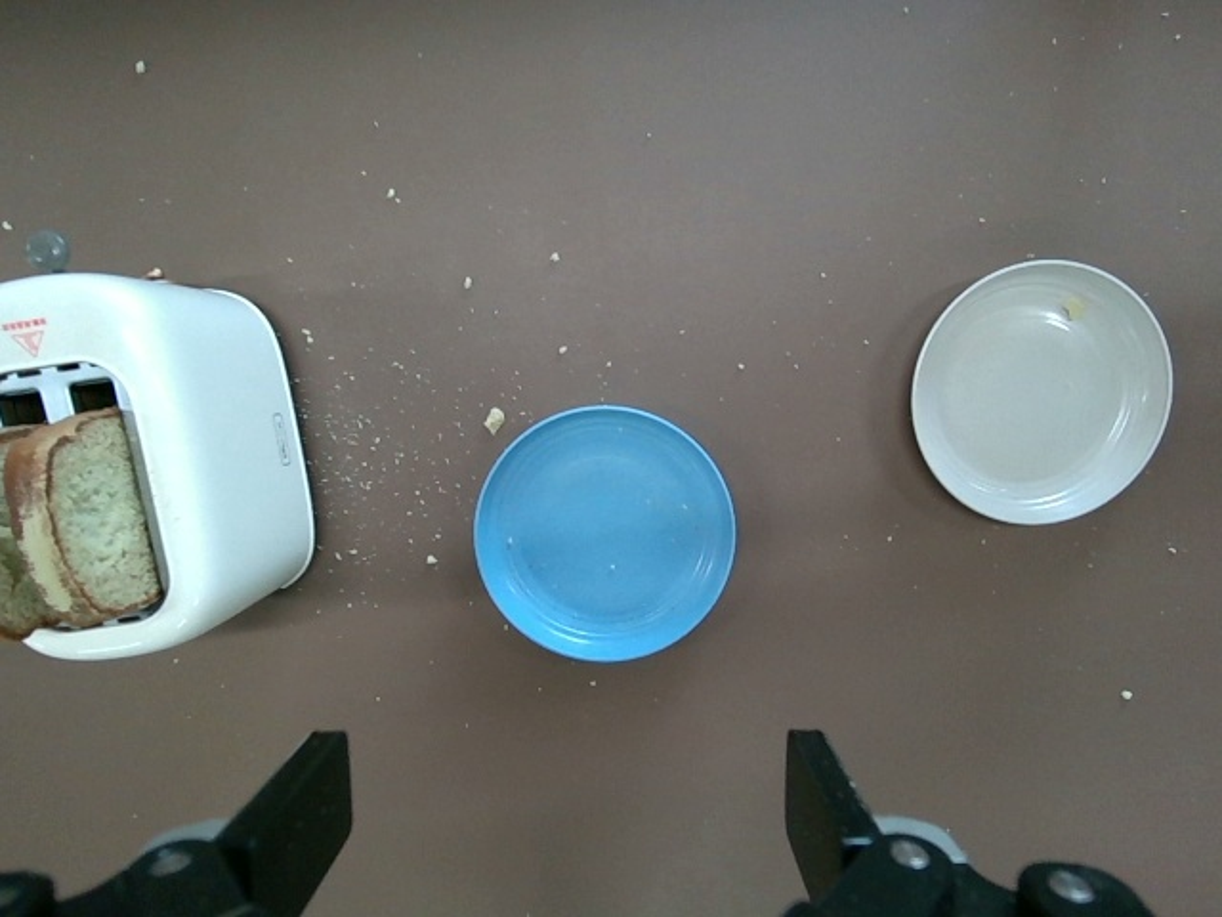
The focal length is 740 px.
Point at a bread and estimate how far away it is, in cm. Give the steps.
Position in the image: (69, 476)
Endpoints: (55, 424), (102, 621)
Size in pixels = sqrt((102 - 55)^2 + (621 - 424)^2) = 203 px
Physical size: about 10.5 cm
Distance from the camera = focal length * physical size / size in pixels = 740 * 10.5 / 203 = 38.3 cm
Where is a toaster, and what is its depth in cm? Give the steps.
Position in the image: (188, 362)
Endpoints: (135, 278), (177, 645)
Size in pixels = sqrt((177 - 135)^2 + (645 - 278)^2) = 369 px
Physical size: about 21.3 cm
Distance from the camera = focal length * physical size / size in pixels = 740 * 21.3 / 369 = 42.7 cm
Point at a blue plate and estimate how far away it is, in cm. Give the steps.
Position in the image: (604, 514)
Endpoints: (476, 533), (734, 533)
Size in pixels = 734 - 476 = 258 px
Physical size: about 19.6 cm
Distance from the camera = focal length * physical size / size in pixels = 740 * 19.6 / 258 = 56.2 cm
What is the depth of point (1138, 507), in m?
0.587
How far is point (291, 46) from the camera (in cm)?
53.5
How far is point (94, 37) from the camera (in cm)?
53.3
